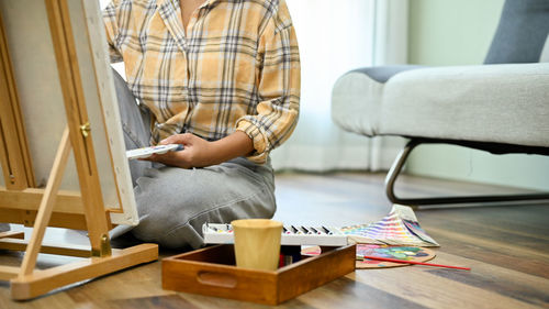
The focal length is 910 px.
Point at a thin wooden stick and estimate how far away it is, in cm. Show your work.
Pixel: (46, 206)
Endpoints: (23, 276), (67, 127)
Apparent size = √((67 - 23)² + (276 - 127)²) = 155 px
Real size ≈ 25.4 cm
Distance from the camera = focal length × real size / apparent size = 910 × 25.4 / 155 = 149.1 cm
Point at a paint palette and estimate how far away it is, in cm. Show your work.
Pixel: (382, 253)
Endpoints: (301, 253), (434, 255)
Apparent size = √((434 - 301)² + (255 - 253)²) = 133 px
Real size ≈ 26.6 cm
Distance from the camera = focal length × real size / apparent size = 910 × 26.6 / 133 = 182.0 cm
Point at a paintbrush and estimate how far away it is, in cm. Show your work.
Pixel: (411, 262)
Endpoints: (357, 255), (470, 269)
Apparent size = √((470 - 357)² + (269 - 255)²) = 114 px
Real size ≈ 21.9 cm
Distance from the camera = focal length × real size / apparent size = 910 × 21.9 / 114 = 174.8 cm
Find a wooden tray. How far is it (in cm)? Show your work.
Pixel: (253, 282)
Endpoints: (163, 277), (354, 268)
Apparent size = √((354 - 163)² + (277 - 268)²) = 191 px
Real size ≈ 31.9 cm
Distance from the camera = focal length × real size / apparent size = 910 × 31.9 / 191 = 152.0 cm
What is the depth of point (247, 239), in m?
1.48
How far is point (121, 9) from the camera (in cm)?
197.8
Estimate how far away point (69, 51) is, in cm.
148.7
